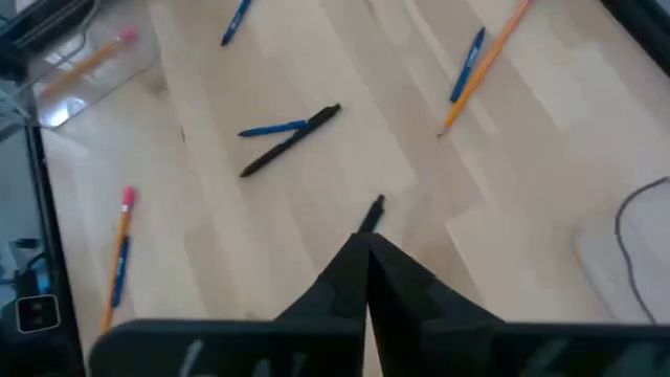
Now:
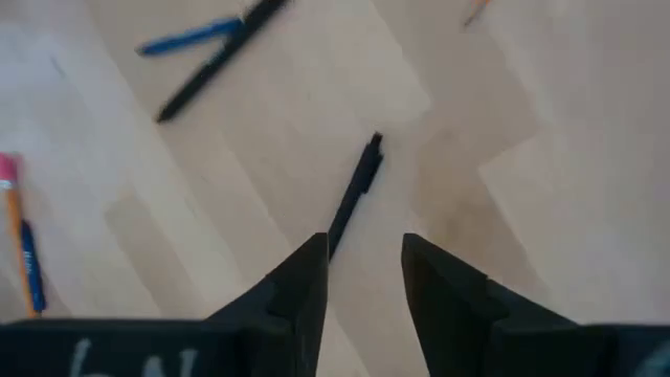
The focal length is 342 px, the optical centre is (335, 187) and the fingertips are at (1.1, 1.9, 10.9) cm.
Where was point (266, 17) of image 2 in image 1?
[323, 121]
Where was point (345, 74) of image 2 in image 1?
[365, 159]
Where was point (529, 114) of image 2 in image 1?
[475, 192]
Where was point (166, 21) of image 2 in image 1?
[261, 119]
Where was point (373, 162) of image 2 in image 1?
[377, 212]
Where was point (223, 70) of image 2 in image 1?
[290, 149]
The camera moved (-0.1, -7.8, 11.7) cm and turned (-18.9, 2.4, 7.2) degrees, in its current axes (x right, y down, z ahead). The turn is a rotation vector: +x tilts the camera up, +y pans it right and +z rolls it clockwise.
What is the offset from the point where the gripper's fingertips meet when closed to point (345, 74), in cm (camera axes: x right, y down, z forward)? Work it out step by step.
In image 1: (365, 159)
Lens distortion: small
Corrected for the turn = (365, 159) rotated by (18.9, -2.4, -7.2) degrees = (341, 35)
Parallax in y = 35 - 74 = -39 px
Pixels from centre = 35 - 187 = -152 px
Depth = (focal length × move down - pixels from centre × move ahead) / parallax = (342 × (-7.8) - (-152) × 11.7) / (-39) = (-2667.6 - (-1778.4)) / (-39) = -889.2 / (-39) = 22.8 cm
Right of the camera = (x - centre x) × depth / focal length = (345 - 335) × 22.8 / 342 = 0.7 cm
Down from the camera = (y - centre y) × depth / focal length = (74 - 187) × 22.8 / 342 = -7.5 cm
Offset = (right, down, depth) - fingertips = (0.7, -7.5, 22.8) - (1.1, 1.9, 10.9) = (-0.4, -9.4, 11.9) cm
Between the fingers? no
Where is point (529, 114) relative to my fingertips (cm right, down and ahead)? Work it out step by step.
In image 1: (475, 192)
Lens distortion: small
Corrected for the turn = (475, 192) rotated by (18.9, -2.4, -7.2) degrees = (458, 59)
Parallax in x = 458 - 529 = -71 px
Pixels from centre = 458 - 335 = 123 px
Depth = (focal length × move right - pixels from centre × move ahead) / parallax = (342 × (-0.1) - 123 × 11.7) / (-71) = (-34.2 - 1439.1) / (-71) = -1473.3 / (-71) = 20.8 cm
Right of the camera ≈ 12.0 cm
Down from the camera ≈ -4.5 cm
Offset = (right, down, depth) - fingertips = (12.0, -4.5, 20.8) - (1.1, 1.9, 10.9) = (10.9, -6.4, 9.9) cm
Between the fingers? no
